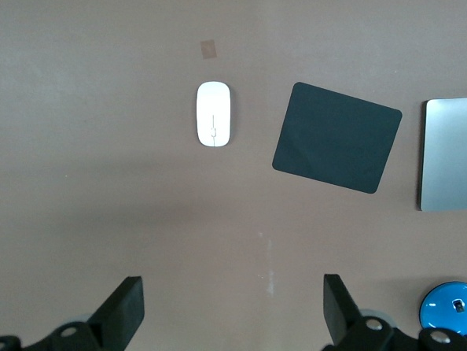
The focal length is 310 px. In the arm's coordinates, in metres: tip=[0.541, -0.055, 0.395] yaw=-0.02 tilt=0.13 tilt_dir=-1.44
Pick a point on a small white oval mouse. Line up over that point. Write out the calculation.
Small white oval mouse: pixel (214, 94)
Spot straight below the gripper: (244, 152)
Gap right in the image ≈ -0.049 m
Gap up in the image ≈ 0.105 m
Image right, in the arm's axes = (cos(yaw), sin(yaw)) = (cos(-0.02), sin(-0.02)) = (1.000, -0.020)
Image up, in the arm's axes = (-sin(yaw), cos(yaw)) = (0.020, 1.000)
Move = gap right × image right + gap up × image up = -0.049 × (1.000, -0.020) + 0.105 × (0.020, 1.000) = (-0.047, 0.106) m
Target = tip + move = (0.541, -0.055) + (-0.047, 0.106) = (0.494, 0.051) m
Distance to move = √((-0.047)² + 0.106²) = 0.116 m
Lined up before moving (within 0.02 m)? 0.116 ≥ 0.02, so no
